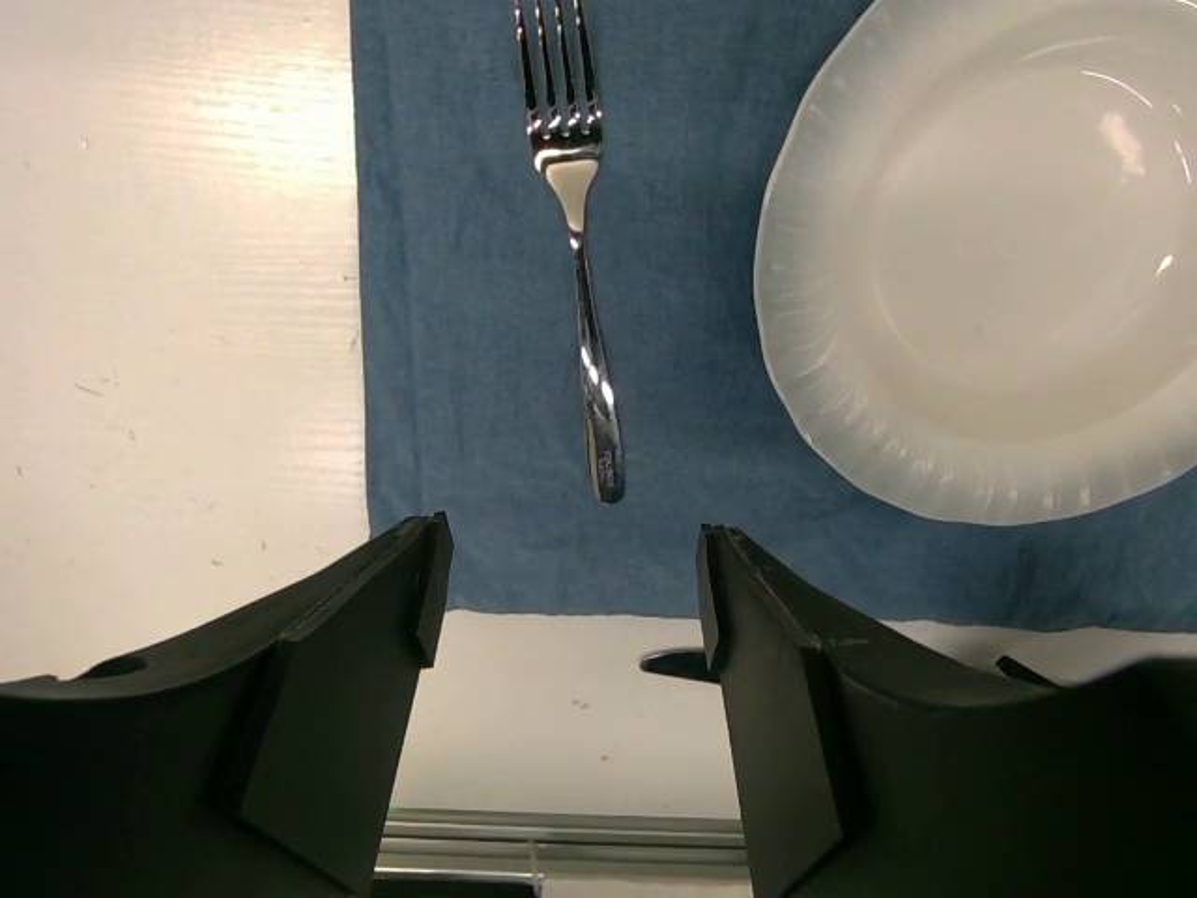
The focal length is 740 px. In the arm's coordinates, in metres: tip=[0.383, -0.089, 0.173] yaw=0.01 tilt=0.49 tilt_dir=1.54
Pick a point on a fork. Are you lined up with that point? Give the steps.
Fork: at (588, 279)
Spot straight below the gripper: (577, 348)
Gap right in the image ≈ 0.004 m
Gap up in the image ≈ 0.027 m
Image right, in the arm's axes = (cos(yaw), sin(yaw)) = (cos(0.01), sin(0.01)) = (1.000, 0.010)
Image up, in the arm's axes = (-sin(yaw), cos(yaw)) = (-0.010, 1.000)
Move = gap right * image right + gap up * image up = 0.004 * (1.000, 0.010) + 0.027 * (-0.010, 1.000) = (0.004, 0.027) m
Goal = tip + move = (0.383, -0.089) + (0.004, 0.027) = (0.387, -0.062) m
Length of the move = sqrt(0.004^2 + 0.027^2) = 0.027 m
Lined up (within 0.02 m)? 0.027 >= 0.02, so no
